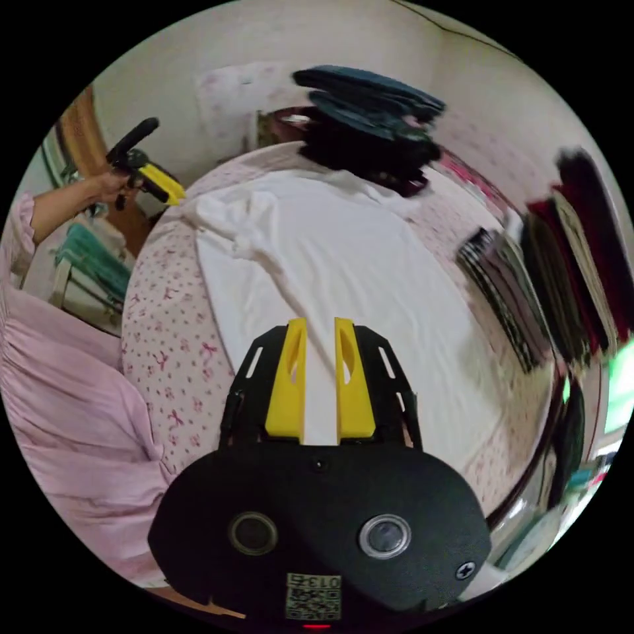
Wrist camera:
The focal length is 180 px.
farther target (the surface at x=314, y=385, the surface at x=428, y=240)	the surface at x=428, y=240
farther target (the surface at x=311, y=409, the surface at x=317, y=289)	the surface at x=317, y=289
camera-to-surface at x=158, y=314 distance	10.8 in
